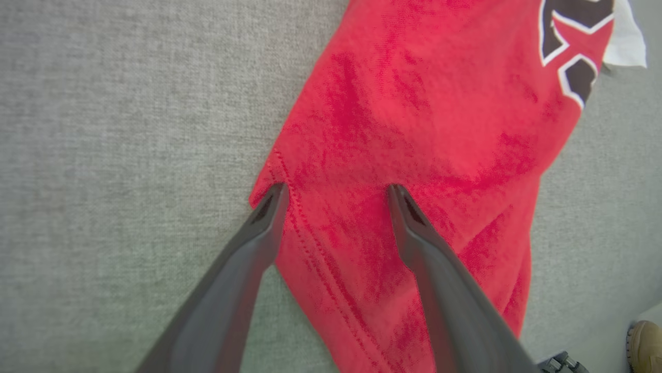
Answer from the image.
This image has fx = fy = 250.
**Which one is closer up, the spot at <103, 325> or the jersey at <414, 103>?**
spot at <103, 325>

**What depth does the camera see the spot at <338, 111> at? In cm, please.**
10.4

**whether the spot at <603, 282> is farther from the viewer than the spot at <133, 328>**
yes

**please estimate depth for the spot at <331, 70>
In cm, please.**
10.5

**The spot at <429, 91>: less than 23cm from camera?**
yes

